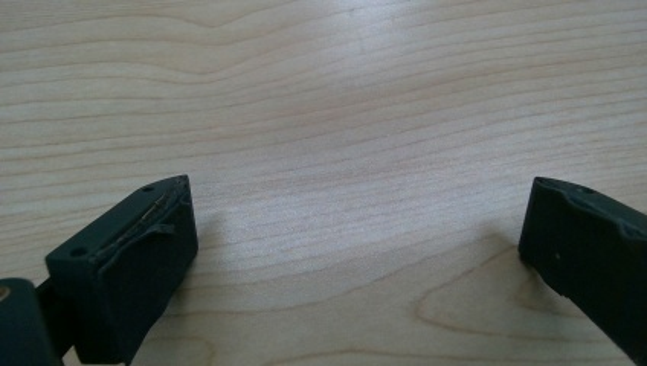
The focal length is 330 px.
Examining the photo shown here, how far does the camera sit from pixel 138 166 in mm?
111

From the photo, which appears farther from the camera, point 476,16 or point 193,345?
point 476,16

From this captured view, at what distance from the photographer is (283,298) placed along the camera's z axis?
0.305 ft

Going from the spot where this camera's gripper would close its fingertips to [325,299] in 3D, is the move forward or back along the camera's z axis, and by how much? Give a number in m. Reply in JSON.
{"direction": "back", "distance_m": 0.020}

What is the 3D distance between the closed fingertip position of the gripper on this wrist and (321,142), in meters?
0.023

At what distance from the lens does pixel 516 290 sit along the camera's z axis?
93mm

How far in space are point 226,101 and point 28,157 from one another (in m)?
0.070

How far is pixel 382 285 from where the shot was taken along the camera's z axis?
0.094 m

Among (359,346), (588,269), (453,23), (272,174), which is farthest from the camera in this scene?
(453,23)

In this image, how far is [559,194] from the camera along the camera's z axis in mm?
65

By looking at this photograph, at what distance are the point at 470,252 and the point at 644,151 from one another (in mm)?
72

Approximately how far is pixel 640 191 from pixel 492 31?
0.078m

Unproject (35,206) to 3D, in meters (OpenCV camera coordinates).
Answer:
(-0.092, 0.008, 0.105)

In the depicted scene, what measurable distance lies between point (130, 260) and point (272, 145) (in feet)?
0.199

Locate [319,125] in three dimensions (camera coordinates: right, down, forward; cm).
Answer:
(-0.1, -2.0, 11.6)

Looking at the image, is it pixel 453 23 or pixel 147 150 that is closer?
pixel 147 150

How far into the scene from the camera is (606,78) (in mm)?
121

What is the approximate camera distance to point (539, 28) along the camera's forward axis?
0.435ft

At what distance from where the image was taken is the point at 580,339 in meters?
0.087

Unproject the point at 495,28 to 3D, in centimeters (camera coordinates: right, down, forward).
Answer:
(7.1, -6.3, 13.4)

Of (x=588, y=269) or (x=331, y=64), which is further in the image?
(x=331, y=64)

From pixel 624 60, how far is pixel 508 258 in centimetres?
9.5

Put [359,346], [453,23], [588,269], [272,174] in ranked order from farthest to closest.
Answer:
[453,23] → [272,174] → [359,346] → [588,269]

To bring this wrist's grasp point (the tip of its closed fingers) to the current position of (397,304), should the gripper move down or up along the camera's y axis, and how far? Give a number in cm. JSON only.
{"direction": "down", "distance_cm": 2.7}

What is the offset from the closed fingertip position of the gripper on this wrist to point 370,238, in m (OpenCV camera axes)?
(0.004, 0.010, -0.013)

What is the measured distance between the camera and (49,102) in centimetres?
12.2
